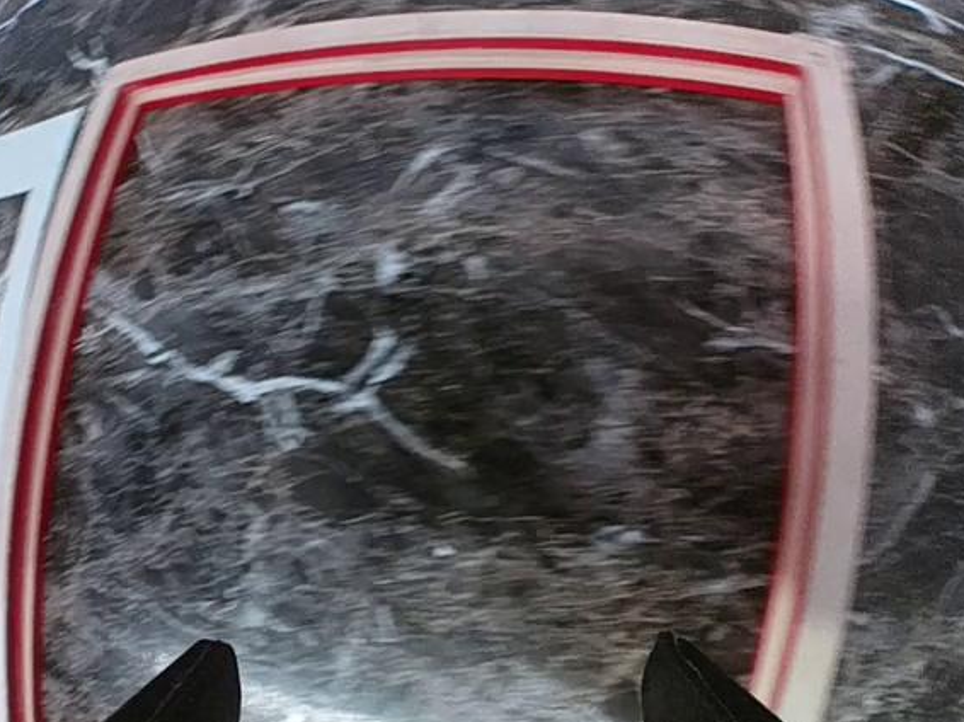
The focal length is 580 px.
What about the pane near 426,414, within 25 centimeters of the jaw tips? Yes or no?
yes
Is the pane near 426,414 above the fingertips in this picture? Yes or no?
yes
